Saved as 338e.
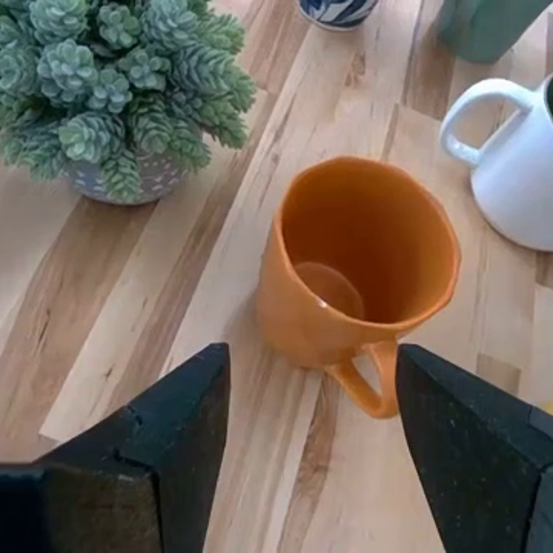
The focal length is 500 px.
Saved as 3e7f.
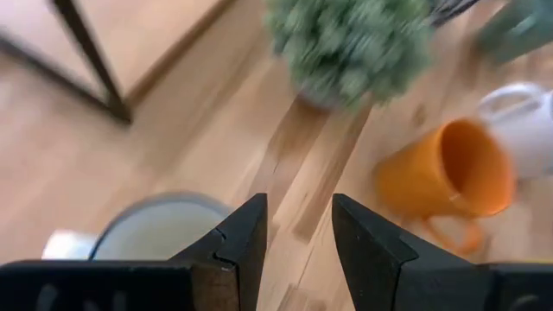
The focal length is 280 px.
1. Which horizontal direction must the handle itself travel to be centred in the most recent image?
left
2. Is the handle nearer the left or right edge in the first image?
right
